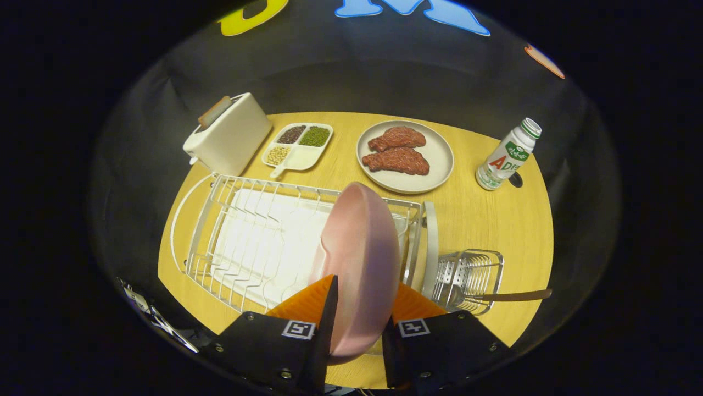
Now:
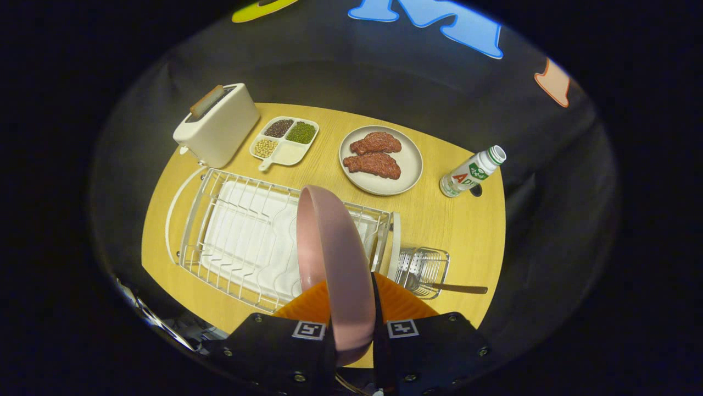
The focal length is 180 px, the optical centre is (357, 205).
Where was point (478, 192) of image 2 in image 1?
[518, 183]
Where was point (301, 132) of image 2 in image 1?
[314, 136]
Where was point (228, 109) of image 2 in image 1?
[236, 117]
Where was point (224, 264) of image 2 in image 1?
[229, 274]
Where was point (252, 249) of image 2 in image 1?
[261, 261]
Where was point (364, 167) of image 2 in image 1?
[386, 164]
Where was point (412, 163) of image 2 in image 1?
[440, 155]
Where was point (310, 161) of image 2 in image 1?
[325, 164]
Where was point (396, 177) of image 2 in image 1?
[425, 172]
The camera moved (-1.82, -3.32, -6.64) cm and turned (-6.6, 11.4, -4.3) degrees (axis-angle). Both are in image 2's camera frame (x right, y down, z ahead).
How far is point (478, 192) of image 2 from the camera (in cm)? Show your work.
In image 1: (518, 183)
Lens distortion: too large to triangulate
Estimated depth ≈ 43.8 cm
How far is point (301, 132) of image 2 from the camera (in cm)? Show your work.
In image 1: (314, 136)
Lens distortion: too large to triangulate
Estimated depth ≈ 42.6 cm
